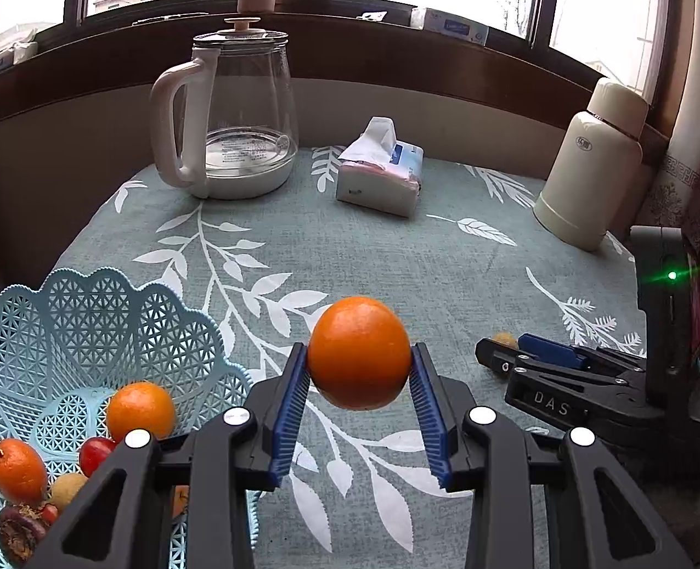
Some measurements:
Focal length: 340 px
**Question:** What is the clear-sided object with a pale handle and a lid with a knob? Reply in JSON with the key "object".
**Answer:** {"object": "glass kettle"}

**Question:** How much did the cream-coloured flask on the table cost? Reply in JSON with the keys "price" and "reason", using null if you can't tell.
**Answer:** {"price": null, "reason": "The photo does not show what the flask cost."}

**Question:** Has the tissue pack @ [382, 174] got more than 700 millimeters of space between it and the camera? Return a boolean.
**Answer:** False

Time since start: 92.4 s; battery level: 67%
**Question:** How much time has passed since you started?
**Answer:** 92.4 s have passed since I started.

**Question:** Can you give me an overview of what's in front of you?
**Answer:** I see a table by some windows, covered with a grey-green cloth that has a white leaf pattern. On it are a glass kettle, a pack of tissues, a cream flask and a light blue openwork basket of fruit. An orange fruit is between my gripper's fingers, and another black gripper is at the right.

